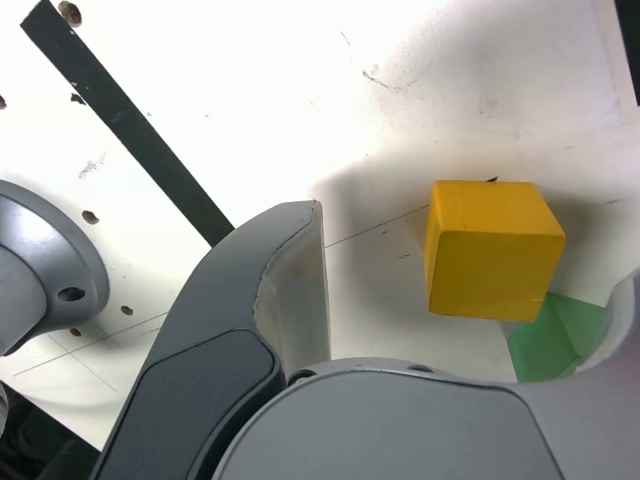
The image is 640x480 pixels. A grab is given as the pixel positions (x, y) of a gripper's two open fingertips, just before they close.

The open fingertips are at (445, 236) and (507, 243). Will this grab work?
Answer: No

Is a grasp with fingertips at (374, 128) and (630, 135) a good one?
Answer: No

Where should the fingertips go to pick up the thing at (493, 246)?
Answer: [[370, 256], [577, 269]]

